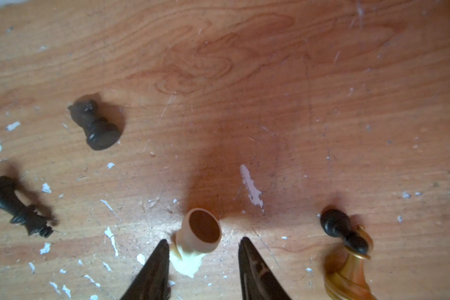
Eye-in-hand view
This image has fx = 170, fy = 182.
What's the horizontal offset of the black pawn seen at (x=338, y=225) from the tool tip in this view? (in cm)
Looks like 7.7 cm to the right.
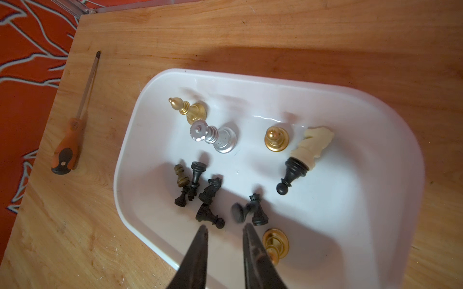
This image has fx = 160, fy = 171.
What's the horizontal offset of the gold bishop seen at (x=190, y=109) from the tool tip in this view? (in cm)
Looks like 4.7 cm to the left.
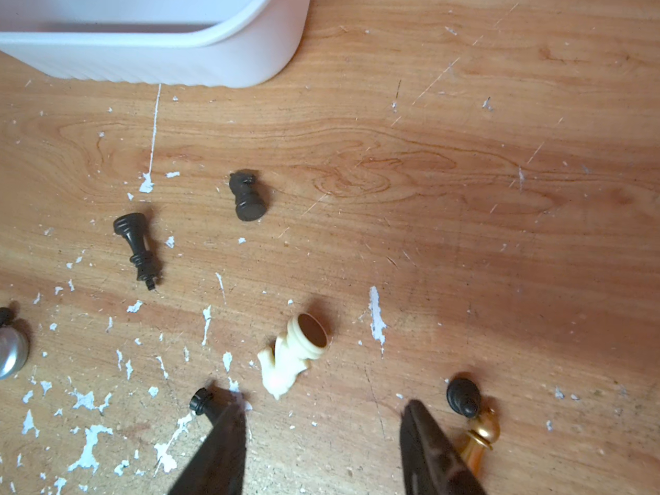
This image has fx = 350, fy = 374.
What's the horizontal offset of the cream knight seen at (x=291, y=355) from the tool tip in this view? (in cm)
Looks like 1.9 cm to the left.
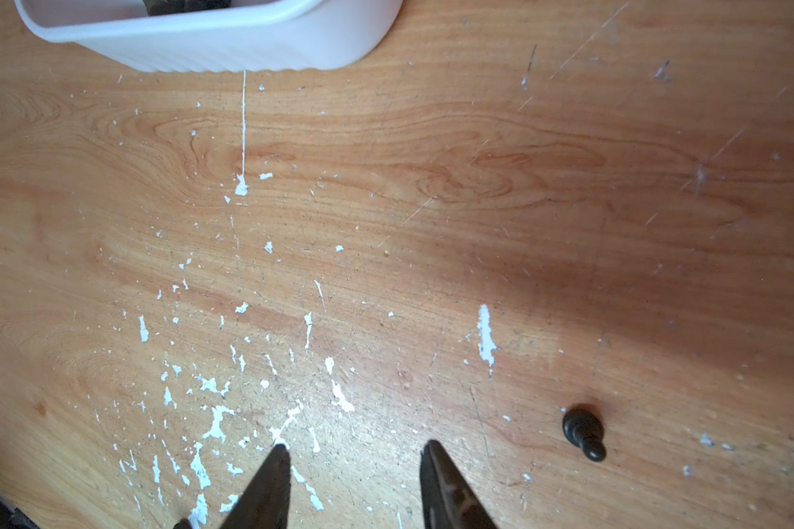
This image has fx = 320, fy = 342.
What's the horizontal offset of the black pawn seen at (x=584, y=431) from the tool tip in this view? (in cm)
Looks like 9.7 cm to the right.
